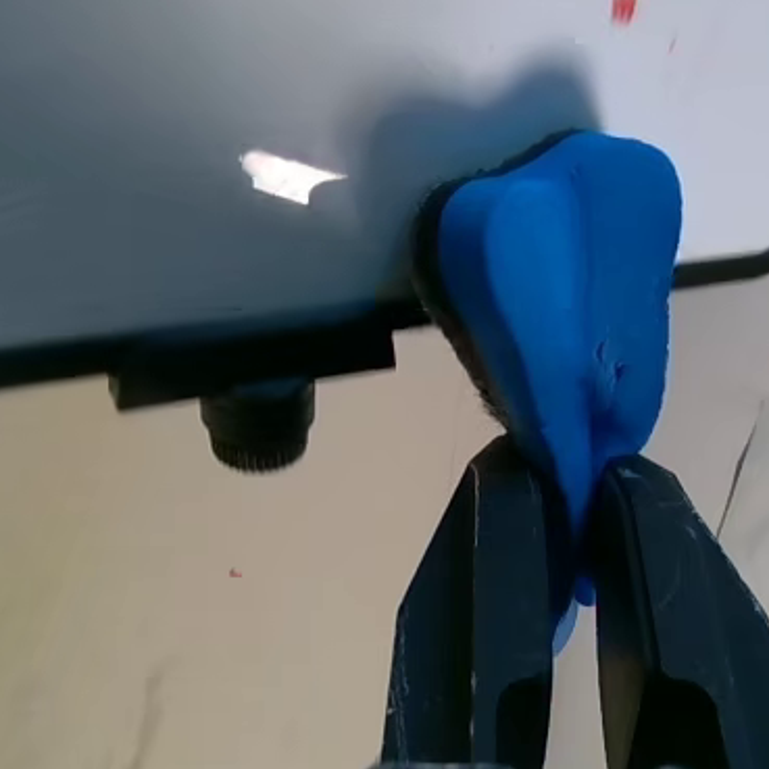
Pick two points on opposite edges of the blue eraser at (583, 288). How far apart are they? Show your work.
Actual size ≈ 4.2 cm
Edges: (524, 163), (651, 430)
Size in the image = √((651 - 524)² + (430 - 163)²) = 296 px
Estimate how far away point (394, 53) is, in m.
0.10
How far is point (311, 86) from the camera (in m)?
0.10
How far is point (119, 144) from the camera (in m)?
0.09
